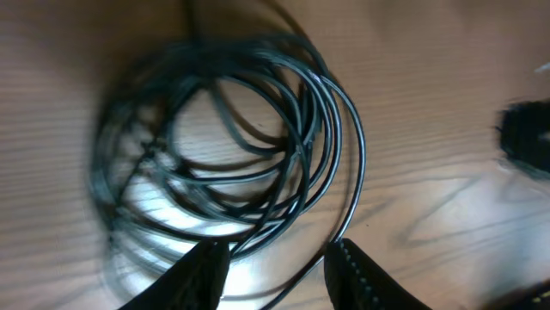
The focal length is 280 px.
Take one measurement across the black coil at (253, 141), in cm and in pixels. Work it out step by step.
Actual size ≈ 16.7 cm
Opposite edges: (90, 172), (360, 122)
Apparent size = √((360 − 90)² + (172 − 122)²) = 275 px
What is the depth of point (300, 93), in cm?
18.2
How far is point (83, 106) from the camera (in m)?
0.140
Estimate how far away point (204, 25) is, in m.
0.151
